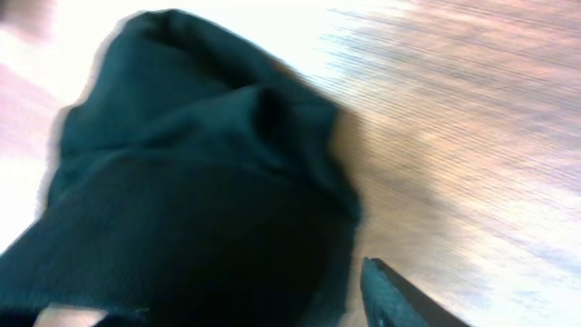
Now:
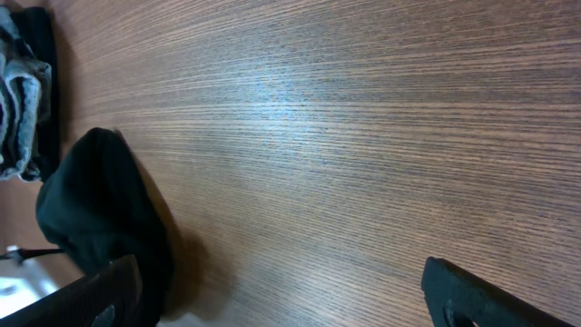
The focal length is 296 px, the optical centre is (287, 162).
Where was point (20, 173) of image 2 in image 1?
out of view
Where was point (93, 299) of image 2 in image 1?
on the gripper
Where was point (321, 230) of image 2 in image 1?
[415, 163]
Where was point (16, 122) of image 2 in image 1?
out of view
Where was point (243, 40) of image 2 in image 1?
out of view
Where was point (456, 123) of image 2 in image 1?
out of view
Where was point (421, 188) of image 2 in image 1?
out of view
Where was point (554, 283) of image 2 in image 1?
out of view
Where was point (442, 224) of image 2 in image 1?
out of view
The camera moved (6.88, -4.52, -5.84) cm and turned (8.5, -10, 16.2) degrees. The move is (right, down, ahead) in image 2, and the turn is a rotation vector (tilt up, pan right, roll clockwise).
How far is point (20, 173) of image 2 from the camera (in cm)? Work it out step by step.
Match in image 1: out of view, so can't triangulate
Depth by eye: about 42.0 cm
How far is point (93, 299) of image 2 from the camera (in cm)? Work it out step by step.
Match in image 1: it moves with the camera, so can't triangulate
Depth by eye: about 7.1 cm
